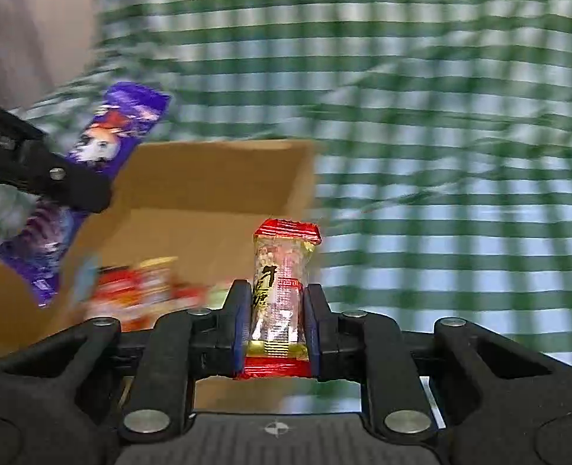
Work out whether pixel (181, 114) or pixel (347, 223) is the more distant one.

pixel (181, 114)

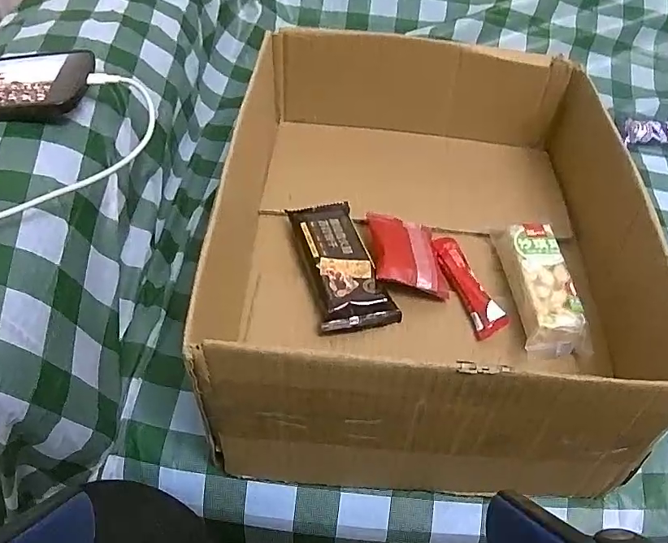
Work out whether pixel (387, 463) or pixel (237, 349) is the more distant one.

pixel (387, 463)

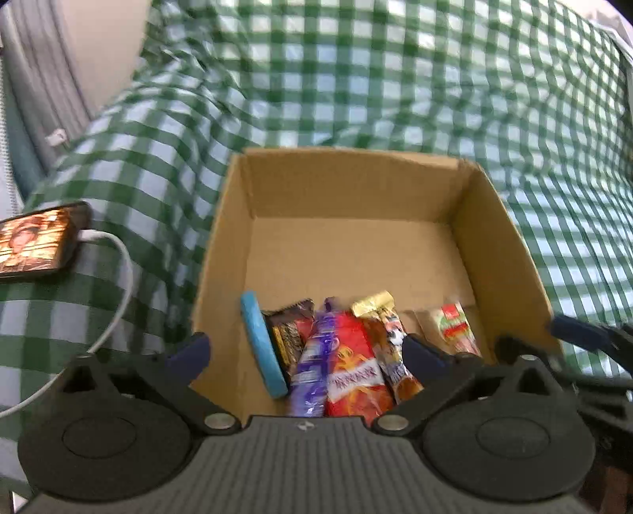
Work out whether pixel (215, 497) or pixel (263, 39) is the more distant one.

pixel (263, 39)

